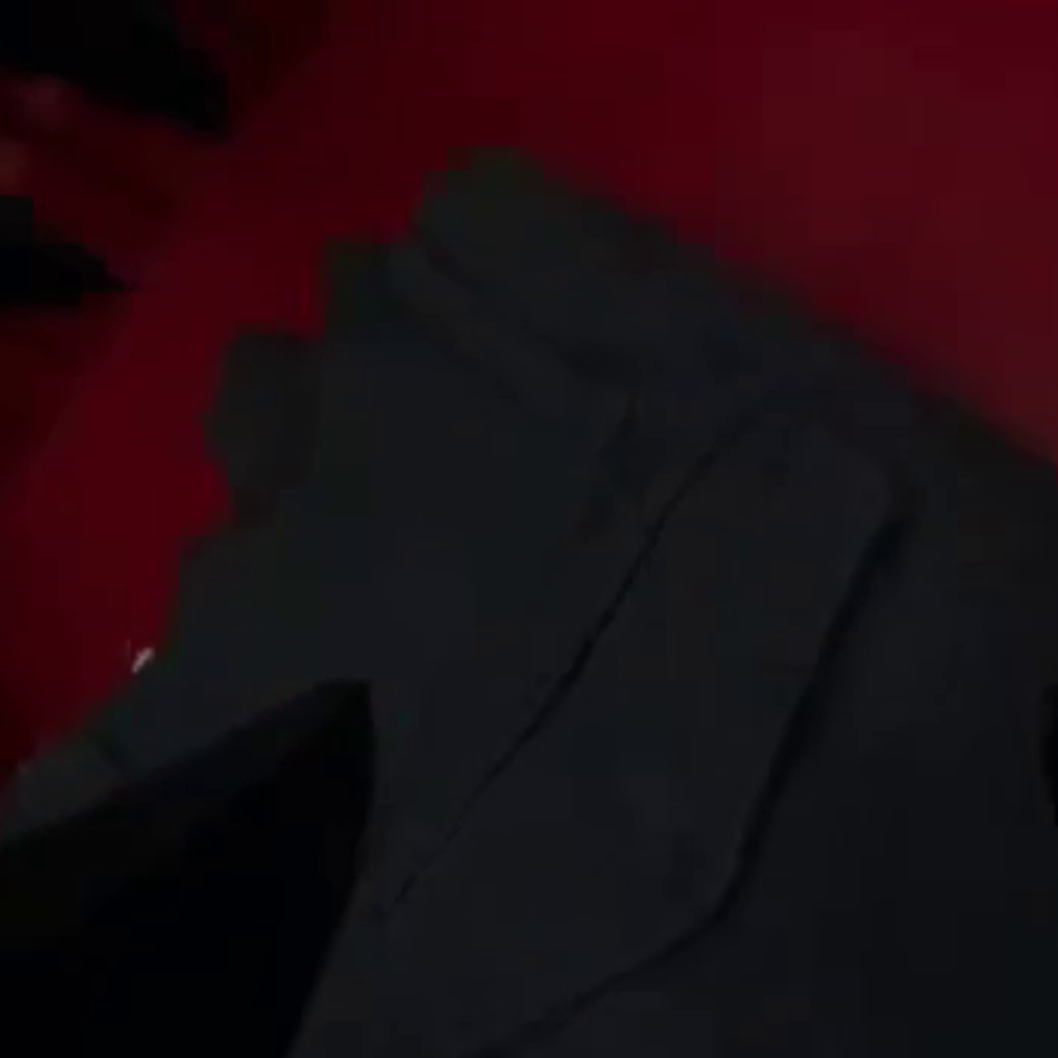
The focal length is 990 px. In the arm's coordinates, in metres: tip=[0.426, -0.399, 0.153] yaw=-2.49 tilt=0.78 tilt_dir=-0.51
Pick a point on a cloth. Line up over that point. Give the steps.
Cloth: at (709, 591)
Spot straight below the gripper: (830, 782)
Offset right in the image ≈ -0.018 m
Offset up in the image ≈ 0.034 m
Image right, in the arm's axes = (cos(yaw), sin(yaw)) = (cos(-2.49), sin(-2.49)) = (-0.795, -0.606)
Image up, in the arm's axes = (-sin(yaw), cos(yaw)) = (0.606, -0.795)
Move = offset right · image right + offset up · image up = -0.018 · (-0.795, -0.606) + 0.034 · (0.606, -0.795) = (0.035, -0.016) m
New position = tip + move = (0.426, -0.399) + (0.035, -0.016) = (0.461, -0.415) m
Length of the move = √(0.035² + (-0.016)²) = 0.038 m
Lined up before moving (within 0.02 m)? 0.038 ≥ 0.02, so no
